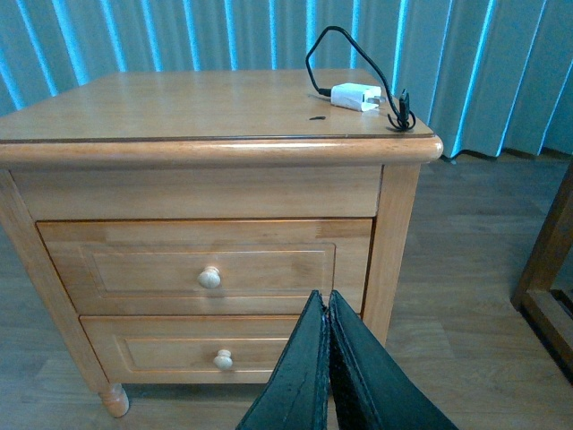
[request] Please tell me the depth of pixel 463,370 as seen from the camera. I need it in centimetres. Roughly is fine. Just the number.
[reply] 67
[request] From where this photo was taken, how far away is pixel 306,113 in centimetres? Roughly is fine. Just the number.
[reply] 40
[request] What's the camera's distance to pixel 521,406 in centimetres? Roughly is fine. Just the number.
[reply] 61
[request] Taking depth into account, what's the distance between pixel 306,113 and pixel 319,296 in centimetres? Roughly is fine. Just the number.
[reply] 33
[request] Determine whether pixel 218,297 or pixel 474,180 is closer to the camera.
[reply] pixel 218,297
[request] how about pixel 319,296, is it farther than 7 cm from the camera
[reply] yes
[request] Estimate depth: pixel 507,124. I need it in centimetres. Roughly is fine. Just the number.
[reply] 144
